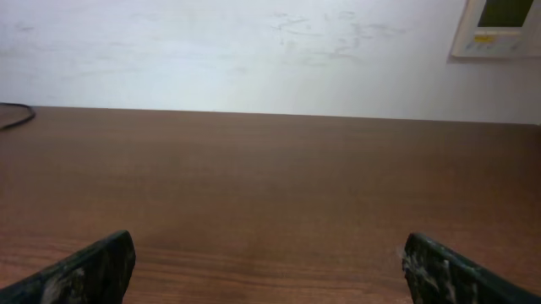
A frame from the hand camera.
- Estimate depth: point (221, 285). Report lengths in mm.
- 270 mm
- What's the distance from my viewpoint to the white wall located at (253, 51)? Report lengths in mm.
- 578 mm
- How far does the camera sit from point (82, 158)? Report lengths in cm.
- 46.9 cm
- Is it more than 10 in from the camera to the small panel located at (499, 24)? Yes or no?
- yes
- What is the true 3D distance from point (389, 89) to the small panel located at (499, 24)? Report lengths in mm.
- 222 mm
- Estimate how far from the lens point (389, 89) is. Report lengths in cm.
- 60.3 cm
